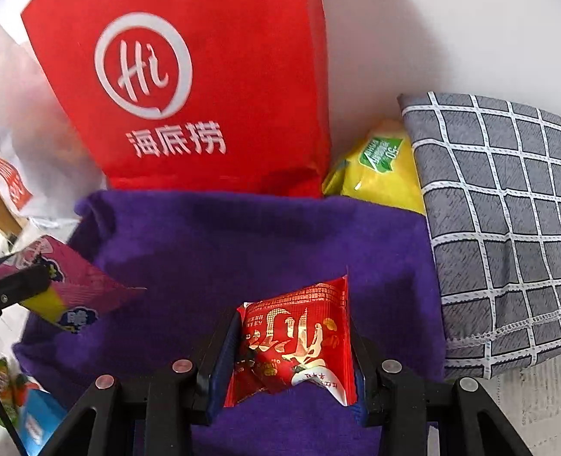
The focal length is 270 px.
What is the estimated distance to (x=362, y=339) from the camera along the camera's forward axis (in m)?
0.085

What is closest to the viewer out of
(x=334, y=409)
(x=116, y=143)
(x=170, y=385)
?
(x=170, y=385)

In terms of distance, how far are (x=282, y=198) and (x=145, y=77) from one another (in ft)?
0.450

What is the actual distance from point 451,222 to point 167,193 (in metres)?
0.232

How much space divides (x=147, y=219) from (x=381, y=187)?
217 mm

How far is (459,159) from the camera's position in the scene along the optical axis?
0.170 meters

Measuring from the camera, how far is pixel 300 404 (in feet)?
0.445

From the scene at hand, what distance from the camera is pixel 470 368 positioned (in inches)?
4.49

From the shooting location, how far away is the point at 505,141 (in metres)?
0.163

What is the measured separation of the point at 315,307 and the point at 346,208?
0.113 m

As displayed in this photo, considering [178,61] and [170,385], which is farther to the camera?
[178,61]

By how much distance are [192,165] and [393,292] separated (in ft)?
0.587

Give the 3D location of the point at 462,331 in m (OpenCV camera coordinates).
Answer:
(0.109, 0.060, 0.124)

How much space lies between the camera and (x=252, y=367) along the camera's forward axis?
92mm

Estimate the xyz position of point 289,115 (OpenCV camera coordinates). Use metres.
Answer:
(0.005, -0.071, 0.157)

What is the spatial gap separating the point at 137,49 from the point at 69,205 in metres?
0.225

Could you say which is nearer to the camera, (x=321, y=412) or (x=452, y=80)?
(x=321, y=412)

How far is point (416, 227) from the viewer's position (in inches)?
6.78

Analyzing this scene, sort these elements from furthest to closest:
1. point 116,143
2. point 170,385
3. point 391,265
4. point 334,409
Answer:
1. point 116,143
2. point 391,265
3. point 334,409
4. point 170,385

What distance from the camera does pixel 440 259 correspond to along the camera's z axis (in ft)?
0.488

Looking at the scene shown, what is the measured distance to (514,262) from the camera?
0.446 ft

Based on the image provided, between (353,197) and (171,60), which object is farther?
(353,197)

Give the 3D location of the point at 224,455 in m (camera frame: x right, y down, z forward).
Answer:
(-0.036, 0.140, 0.118)
